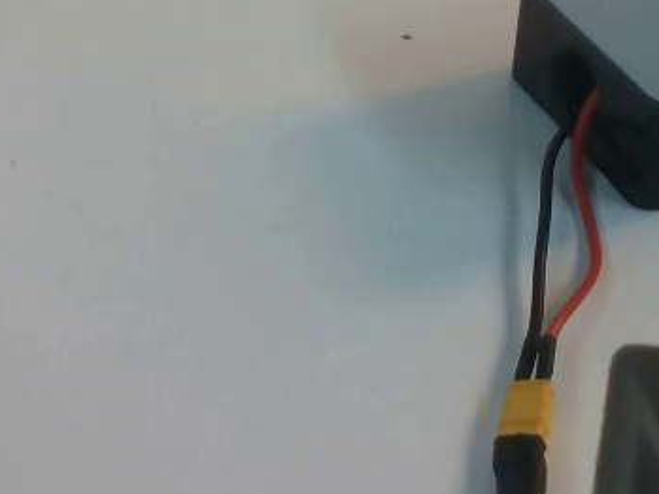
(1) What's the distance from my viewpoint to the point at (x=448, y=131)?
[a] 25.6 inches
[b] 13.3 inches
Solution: b
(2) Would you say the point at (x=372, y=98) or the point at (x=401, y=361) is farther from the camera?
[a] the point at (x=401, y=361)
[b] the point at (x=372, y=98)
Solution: b
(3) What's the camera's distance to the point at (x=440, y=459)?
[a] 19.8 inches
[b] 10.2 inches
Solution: b
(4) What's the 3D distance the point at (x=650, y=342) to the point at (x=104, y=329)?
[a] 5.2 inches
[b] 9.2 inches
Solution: a
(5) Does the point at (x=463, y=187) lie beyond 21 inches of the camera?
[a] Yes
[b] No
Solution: b
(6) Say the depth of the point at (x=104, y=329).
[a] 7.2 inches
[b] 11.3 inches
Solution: b
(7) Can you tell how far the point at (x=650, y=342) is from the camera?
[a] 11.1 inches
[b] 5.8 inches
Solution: a
